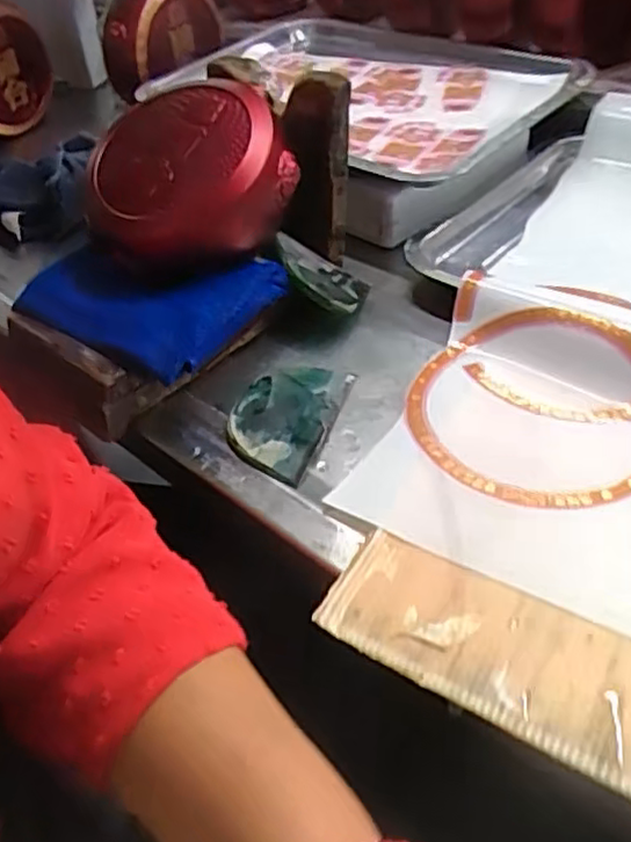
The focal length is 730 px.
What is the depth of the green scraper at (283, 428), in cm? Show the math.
Edges: (328, 369), (268, 476)
Actual size: about 7.3 cm
Size in the image = sqrt((328 - 268)^2 + (476 - 369)^2) = 123 px
Depth = focal length * actual size / size in the image = 730 * 7.3 / 123 = 43.3 cm
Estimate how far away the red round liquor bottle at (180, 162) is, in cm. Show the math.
Edges: (88, 173), (300, 173)
Actual size: about 14.0 cm
Size in the image = 300 - 88 = 212 px
Depth = focal length * actual size / size in the image = 730 * 14.0 / 212 = 48.2 cm
